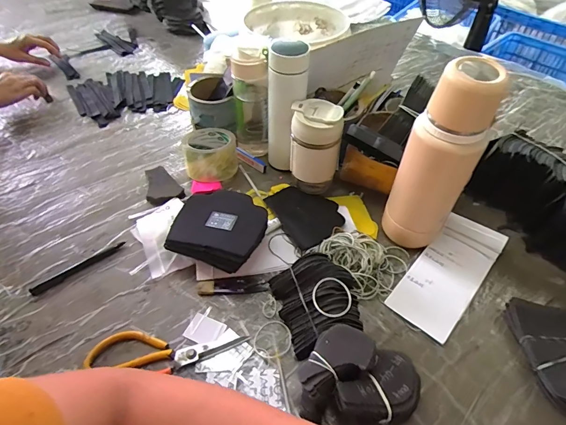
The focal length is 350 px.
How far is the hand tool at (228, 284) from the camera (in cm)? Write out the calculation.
Opposite edges: (196, 288), (268, 283)
True span across the line of sight ≈ 10.5 cm
Apparent span = √((268 − 196)² + (288 − 283)²) = 72 px
Depth = focal length × true span / apparent span = 350 × 10.5 / 72 = 51.0 cm
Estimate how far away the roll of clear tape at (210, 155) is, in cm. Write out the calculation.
Opposite edges: (183, 155), (237, 155)
True span across the line of sight ≈ 10.0 cm
Apparent span = 237 − 183 = 54 px
Depth = focal length × true span / apparent span = 350 × 10.0 / 54 = 64.8 cm
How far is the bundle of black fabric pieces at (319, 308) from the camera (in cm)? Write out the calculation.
Opposite edges: (275, 275), (308, 356)
True span across the line of sight ≈ 11.7 cm
Apparent span = √((308 − 275)² + (356 − 275)²) = 87 px
Depth = focal length × true span / apparent span = 350 × 11.7 / 87 = 47.1 cm
